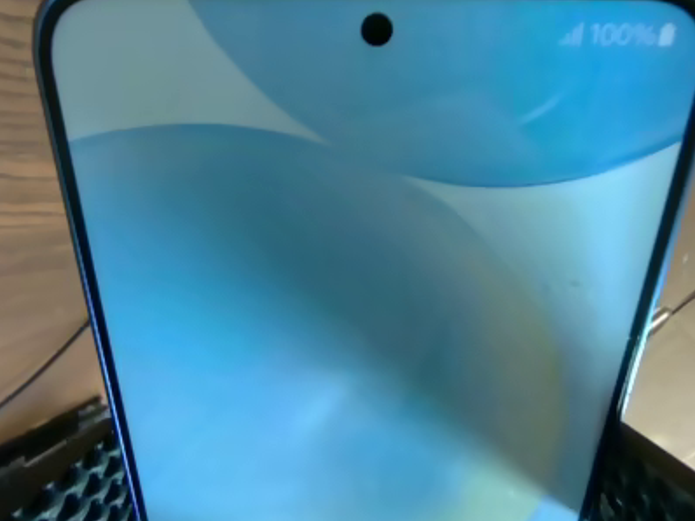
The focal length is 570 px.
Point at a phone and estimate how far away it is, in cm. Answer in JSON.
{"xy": [374, 154], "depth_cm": 6.2}
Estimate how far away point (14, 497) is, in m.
0.066
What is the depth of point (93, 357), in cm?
52.9
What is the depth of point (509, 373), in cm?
7.4
